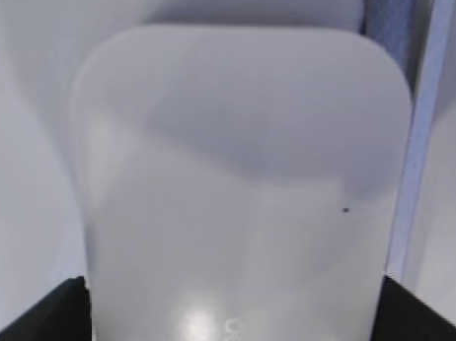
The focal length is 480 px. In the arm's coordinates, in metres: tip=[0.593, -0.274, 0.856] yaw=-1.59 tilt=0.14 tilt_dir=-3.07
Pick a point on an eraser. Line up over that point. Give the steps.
Eraser: pixel (236, 184)
Spot straight below the gripper: (223, 307)
Offset right in the picture ≈ 0.002 m
Offset up in the picture ≈ 0.037 m
Picture right, in the arm's axes = (cos(yaw), sin(yaw)) = (cos(-1.59), sin(-1.59)) = (-0.019, -1.000)
Picture up, in the arm's axes = (-sin(yaw), cos(yaw)) = (1.000, -0.019)
Move = offset right × picture right + offset up × picture up = 0.002 × (-0.019, -1.000) + 0.037 × (1.000, -0.019) = (0.037, -0.003) m
Goal = tip + move = (0.593, -0.274) + (0.037, -0.003) = (0.630, -0.277) m
Distance to move = √(0.037² + (-0.003)²) = 0.037 m
Already lined up (within 0.02 m)? 0.037 ≥ 0.02, so no
